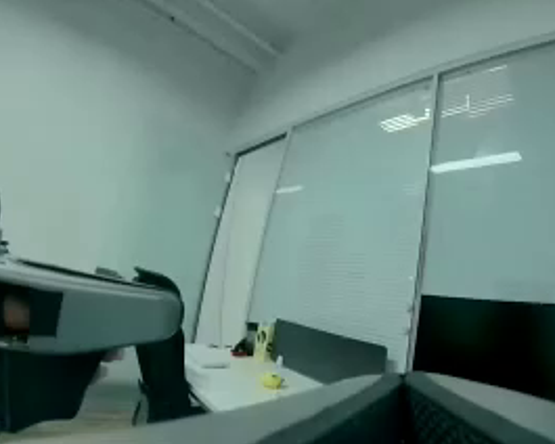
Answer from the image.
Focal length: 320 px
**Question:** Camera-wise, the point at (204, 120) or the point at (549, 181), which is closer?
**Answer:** point at (549, 181)

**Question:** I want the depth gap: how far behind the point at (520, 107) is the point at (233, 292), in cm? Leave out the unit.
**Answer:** 156

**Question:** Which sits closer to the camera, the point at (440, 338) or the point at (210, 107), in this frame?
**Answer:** point at (440, 338)

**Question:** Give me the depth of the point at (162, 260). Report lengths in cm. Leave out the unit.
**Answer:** 299

